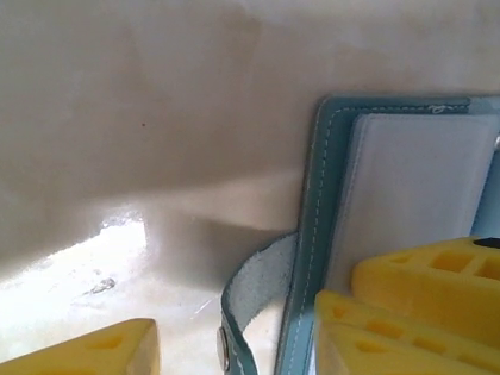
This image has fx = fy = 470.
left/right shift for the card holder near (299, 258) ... right 0.7in
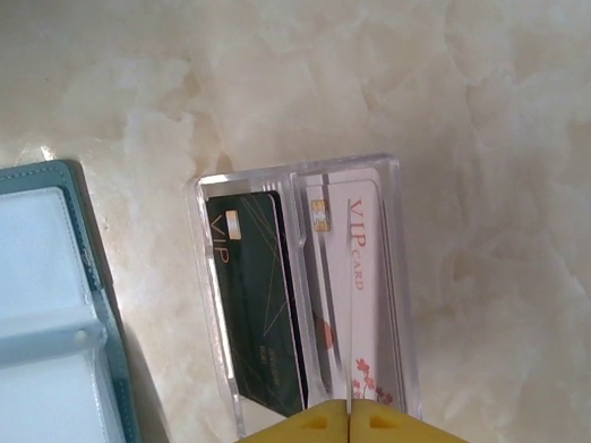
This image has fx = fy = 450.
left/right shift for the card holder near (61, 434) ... left 4.7in
